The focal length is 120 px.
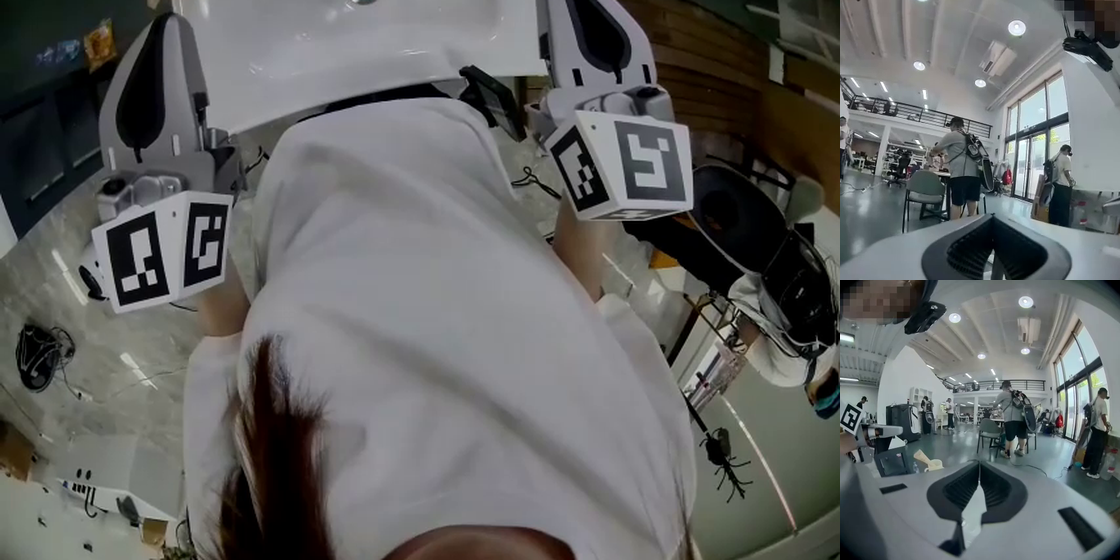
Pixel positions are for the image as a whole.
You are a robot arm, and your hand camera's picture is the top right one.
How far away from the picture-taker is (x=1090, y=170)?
198.0cm

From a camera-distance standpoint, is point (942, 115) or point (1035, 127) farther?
point (942, 115)

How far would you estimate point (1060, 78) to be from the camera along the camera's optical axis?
12.501 feet

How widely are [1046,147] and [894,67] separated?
8.616 m

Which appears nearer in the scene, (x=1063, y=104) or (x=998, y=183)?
(x=1063, y=104)

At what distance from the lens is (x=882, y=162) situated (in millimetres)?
4992

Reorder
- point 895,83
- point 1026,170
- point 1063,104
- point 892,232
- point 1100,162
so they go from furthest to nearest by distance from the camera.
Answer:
point 895,83 > point 1026,170 > point 1063,104 > point 1100,162 > point 892,232

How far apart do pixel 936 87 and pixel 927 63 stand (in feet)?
5.141

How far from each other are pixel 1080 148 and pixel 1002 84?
17.493 ft

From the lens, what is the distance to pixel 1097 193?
1.476 metres

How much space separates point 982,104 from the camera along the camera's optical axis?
25.687 ft

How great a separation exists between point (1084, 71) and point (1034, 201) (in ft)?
12.155

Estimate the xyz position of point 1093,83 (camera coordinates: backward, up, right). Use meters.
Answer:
(-2.250, 1.527, 2.754)

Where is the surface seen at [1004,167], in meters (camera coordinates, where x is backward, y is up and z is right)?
(-4.884, -1.119, 0.980)

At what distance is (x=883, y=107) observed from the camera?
5.707m

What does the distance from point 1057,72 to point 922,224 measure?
5.918 meters

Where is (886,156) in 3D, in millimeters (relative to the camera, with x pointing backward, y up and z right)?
(-5248, -696, -4522)

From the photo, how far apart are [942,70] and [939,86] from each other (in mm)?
986

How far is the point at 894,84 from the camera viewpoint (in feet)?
20.518

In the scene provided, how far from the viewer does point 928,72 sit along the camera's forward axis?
263.97 inches

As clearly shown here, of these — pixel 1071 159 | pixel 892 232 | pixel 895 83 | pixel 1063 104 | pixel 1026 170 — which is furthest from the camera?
pixel 895 83

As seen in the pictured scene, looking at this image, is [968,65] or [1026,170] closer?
[1026,170]

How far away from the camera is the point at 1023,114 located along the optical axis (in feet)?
17.772
